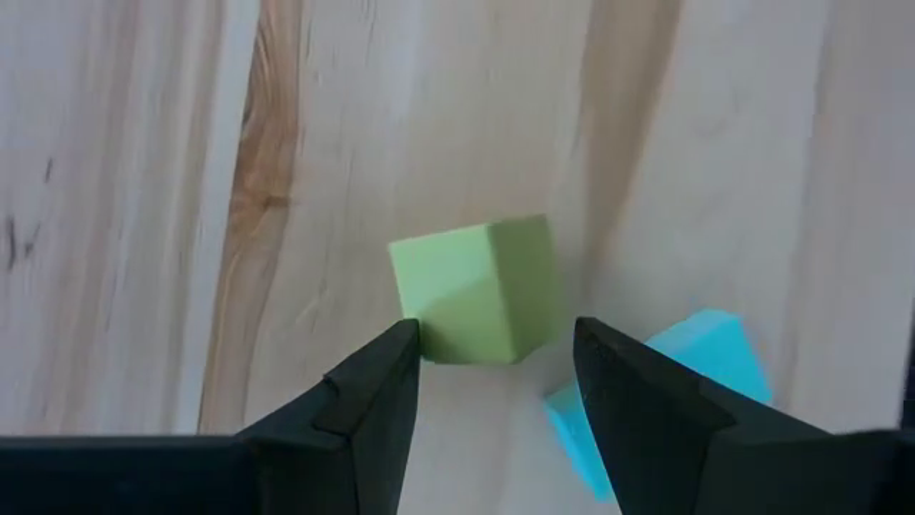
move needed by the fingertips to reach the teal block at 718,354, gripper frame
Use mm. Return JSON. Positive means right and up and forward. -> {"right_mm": 64, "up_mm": -15, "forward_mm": 20}
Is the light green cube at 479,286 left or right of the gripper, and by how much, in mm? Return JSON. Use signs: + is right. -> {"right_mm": -6}
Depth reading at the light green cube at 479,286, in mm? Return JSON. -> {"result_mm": 103}
